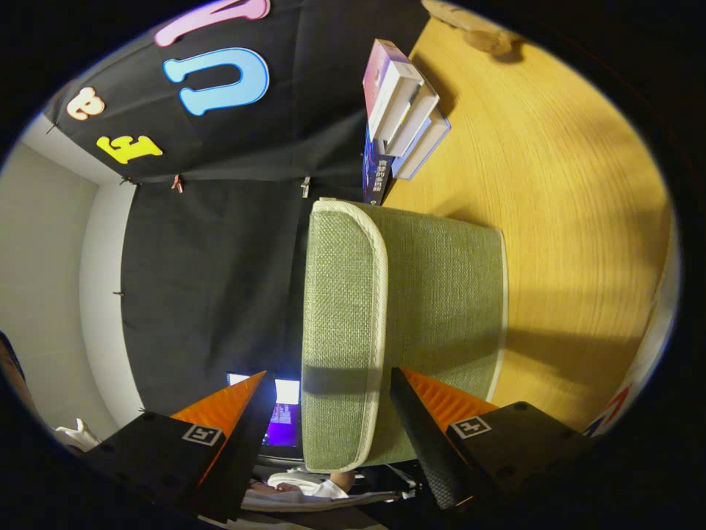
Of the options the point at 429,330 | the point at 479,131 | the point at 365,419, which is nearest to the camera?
the point at 365,419

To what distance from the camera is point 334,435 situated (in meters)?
0.133

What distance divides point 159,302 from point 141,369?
605mm

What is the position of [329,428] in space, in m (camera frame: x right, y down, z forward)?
(-0.014, 0.133, 0.133)

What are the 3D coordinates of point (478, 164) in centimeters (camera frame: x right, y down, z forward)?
(14.9, -13.5, 23.3)

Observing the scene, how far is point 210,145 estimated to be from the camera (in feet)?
2.425

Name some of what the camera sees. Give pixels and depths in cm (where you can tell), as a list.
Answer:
- books [401,110]: 25.0 cm
- grey-white wall [33,265]
- worktop [562,206]

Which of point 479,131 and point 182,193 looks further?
point 182,193

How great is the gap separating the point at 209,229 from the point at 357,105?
2.985ft

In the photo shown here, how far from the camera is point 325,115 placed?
65.3 centimetres

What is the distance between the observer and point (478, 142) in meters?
0.223

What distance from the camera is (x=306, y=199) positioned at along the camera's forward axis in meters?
1.042

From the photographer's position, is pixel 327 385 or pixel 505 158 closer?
pixel 327 385

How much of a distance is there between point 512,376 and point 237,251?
44.04 inches

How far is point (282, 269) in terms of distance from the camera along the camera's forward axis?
104.3cm

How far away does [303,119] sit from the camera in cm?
66.5

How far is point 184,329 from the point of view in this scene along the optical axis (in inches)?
39.27

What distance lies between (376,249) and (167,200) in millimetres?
1375
